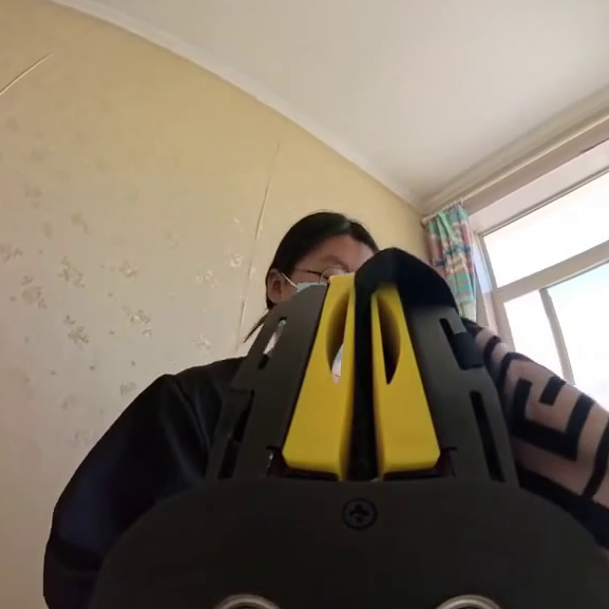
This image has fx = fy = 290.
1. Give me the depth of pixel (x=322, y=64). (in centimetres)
About 122.6 cm.
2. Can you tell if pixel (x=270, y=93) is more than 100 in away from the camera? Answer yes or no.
No.
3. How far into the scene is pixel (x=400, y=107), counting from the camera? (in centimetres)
About 138.3 cm.
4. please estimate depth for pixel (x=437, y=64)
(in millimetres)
About 1109 mm.
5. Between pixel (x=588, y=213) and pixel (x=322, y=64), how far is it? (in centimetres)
About 182.5 cm.
